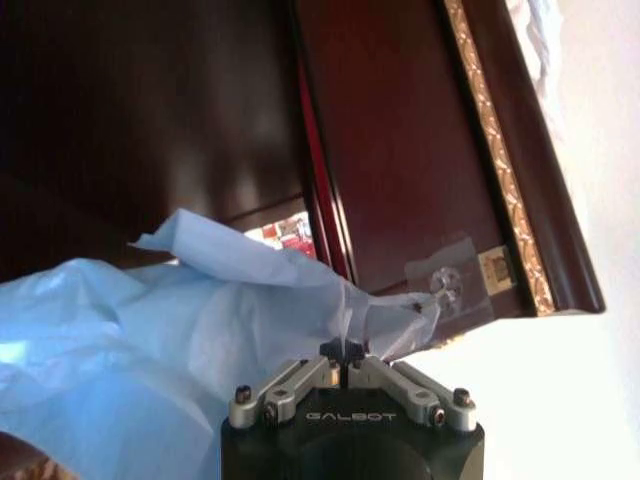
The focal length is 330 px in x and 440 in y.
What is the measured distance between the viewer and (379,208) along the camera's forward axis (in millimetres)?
280

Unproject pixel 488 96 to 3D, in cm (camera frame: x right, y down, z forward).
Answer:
(13.8, -9.2, 27.3)

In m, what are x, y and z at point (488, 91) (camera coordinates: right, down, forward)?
(0.139, -0.096, 0.274)

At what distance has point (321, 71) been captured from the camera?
0.293 metres

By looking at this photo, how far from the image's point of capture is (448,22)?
287 mm

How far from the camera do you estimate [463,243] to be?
0.274 metres

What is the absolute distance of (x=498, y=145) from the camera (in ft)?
0.882

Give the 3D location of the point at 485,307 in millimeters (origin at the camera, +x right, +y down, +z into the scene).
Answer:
(133, 40, 268)

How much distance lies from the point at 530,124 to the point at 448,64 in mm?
79

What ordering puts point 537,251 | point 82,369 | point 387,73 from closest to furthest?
point 82,369, point 537,251, point 387,73

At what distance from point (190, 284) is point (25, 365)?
107mm

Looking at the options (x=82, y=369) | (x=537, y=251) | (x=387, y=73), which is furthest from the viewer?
(x=387, y=73)

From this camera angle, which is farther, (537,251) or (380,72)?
(380,72)

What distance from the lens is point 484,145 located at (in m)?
0.277

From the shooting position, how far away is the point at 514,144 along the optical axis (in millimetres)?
267

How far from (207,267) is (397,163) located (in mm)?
169

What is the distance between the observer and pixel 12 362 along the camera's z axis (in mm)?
206

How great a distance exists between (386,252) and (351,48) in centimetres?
14.3

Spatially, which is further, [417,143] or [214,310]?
[417,143]

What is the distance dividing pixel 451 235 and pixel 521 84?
0.109 meters

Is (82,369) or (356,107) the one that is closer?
(82,369)

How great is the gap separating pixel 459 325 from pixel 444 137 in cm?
12.2

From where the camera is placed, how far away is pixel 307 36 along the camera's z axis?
0.297 m
